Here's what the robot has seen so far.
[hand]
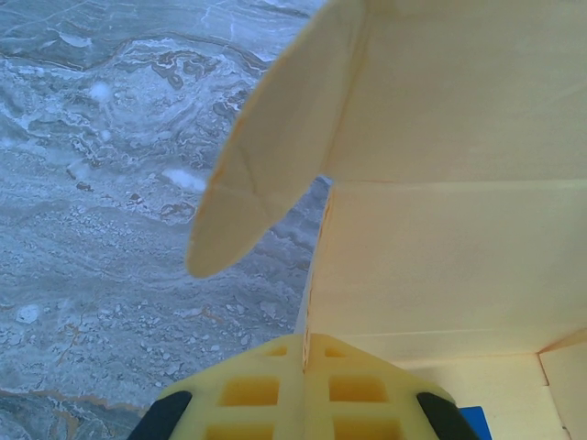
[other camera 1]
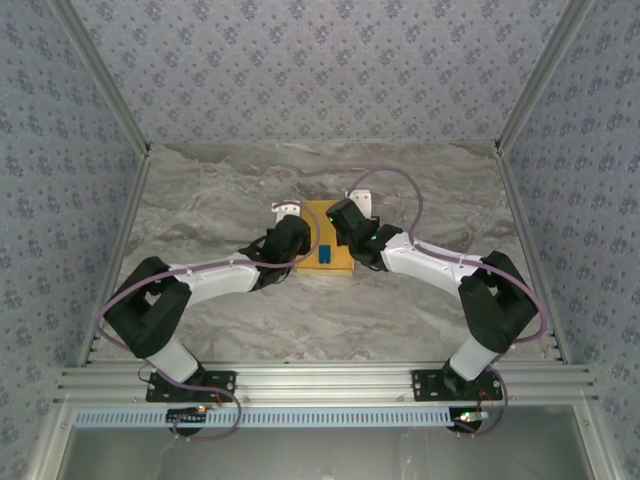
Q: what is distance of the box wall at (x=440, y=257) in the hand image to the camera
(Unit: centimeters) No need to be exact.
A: 10
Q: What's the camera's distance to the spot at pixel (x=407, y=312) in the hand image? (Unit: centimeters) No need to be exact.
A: 13
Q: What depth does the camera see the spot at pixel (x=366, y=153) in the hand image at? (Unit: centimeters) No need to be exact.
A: 7
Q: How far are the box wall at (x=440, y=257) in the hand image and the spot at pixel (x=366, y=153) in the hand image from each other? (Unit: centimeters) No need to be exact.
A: 5
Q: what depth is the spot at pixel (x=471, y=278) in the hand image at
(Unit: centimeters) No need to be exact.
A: 11
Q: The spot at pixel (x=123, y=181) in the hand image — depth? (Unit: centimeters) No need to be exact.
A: 24
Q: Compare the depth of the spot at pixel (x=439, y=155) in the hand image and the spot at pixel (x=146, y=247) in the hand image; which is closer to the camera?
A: spot at pixel (x=439, y=155) in the hand image
